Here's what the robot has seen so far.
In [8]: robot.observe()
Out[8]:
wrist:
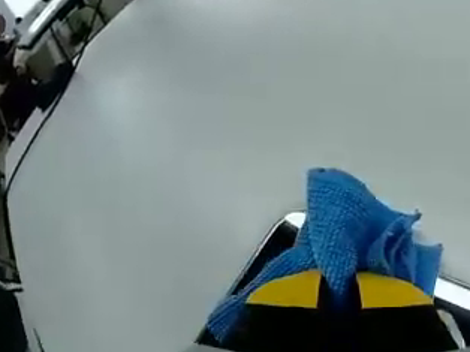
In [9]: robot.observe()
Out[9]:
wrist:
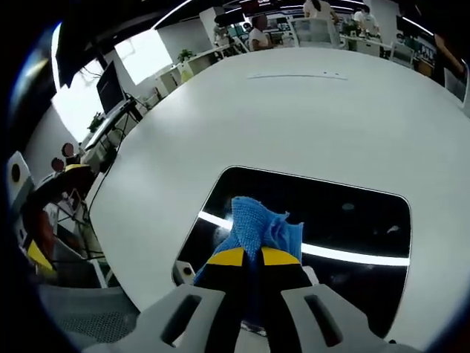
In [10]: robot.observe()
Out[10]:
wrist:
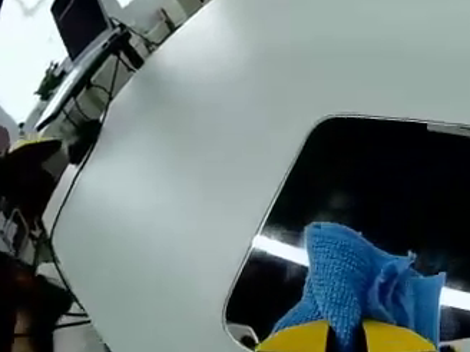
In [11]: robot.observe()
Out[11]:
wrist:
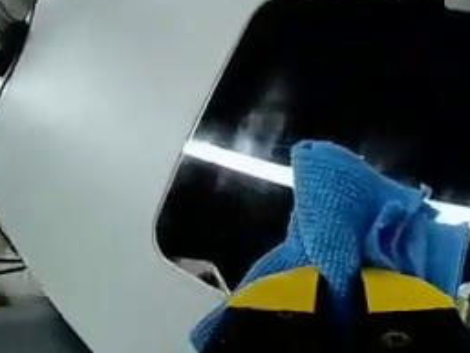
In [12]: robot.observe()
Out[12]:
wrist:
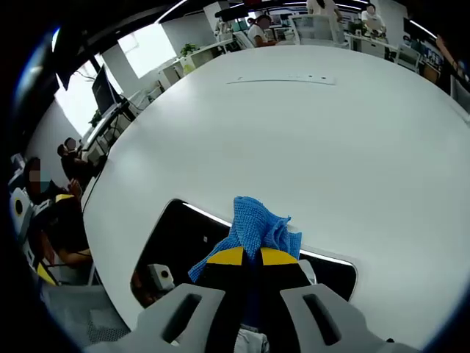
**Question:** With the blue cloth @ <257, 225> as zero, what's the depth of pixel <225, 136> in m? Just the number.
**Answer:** 0.132

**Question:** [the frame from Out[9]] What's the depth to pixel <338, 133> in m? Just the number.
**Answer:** 0.180

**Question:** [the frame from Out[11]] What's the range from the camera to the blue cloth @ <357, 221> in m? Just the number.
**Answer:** 0.105

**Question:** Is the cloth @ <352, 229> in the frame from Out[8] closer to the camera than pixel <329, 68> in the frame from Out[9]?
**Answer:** yes

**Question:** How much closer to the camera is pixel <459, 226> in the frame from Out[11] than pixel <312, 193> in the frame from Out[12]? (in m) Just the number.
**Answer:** 0.037

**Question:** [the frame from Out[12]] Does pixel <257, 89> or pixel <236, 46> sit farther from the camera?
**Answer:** pixel <236, 46>

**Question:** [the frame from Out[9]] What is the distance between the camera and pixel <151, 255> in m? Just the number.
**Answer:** 0.161

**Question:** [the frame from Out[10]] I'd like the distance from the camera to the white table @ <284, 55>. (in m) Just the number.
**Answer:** 0.308

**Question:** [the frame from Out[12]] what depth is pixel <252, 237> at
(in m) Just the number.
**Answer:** 0.101

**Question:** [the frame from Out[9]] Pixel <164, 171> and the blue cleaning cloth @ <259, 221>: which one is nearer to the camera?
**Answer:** blue cleaning cloth @ <259, 221>

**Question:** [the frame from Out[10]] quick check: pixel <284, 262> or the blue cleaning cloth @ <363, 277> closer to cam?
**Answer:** blue cleaning cloth @ <363, 277>

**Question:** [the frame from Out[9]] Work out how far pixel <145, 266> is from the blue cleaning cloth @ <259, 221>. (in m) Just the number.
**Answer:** 0.167

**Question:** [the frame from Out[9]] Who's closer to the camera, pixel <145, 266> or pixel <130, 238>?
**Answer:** pixel <145, 266>

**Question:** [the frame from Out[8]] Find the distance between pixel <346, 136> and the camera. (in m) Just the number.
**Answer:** 0.168

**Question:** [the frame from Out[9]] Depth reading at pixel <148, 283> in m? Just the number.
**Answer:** 0.138

